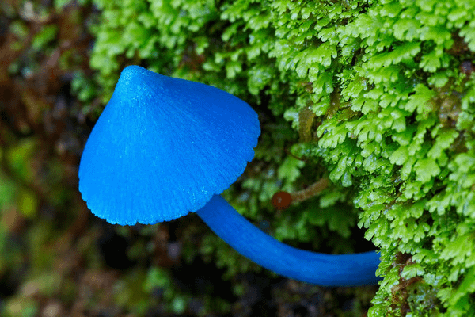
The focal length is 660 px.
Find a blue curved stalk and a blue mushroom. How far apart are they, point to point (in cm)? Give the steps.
Blue curved stalk: at (286, 253), depth ≈ 10.1 cm
Blue mushroom: at (191, 170), depth ≈ 8.8 cm
Gap across the image ≈ 1.9 cm
Depth gap = 10.1 - 8.8 = 1.3 cm
Total distance = sqrt(gap across the image^2 + depth gap^2) = sqrt(1.9^2 + 1.3^2) = 2.3 cm
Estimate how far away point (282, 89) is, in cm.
10.7
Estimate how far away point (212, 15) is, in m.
0.11
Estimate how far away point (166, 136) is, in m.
0.09
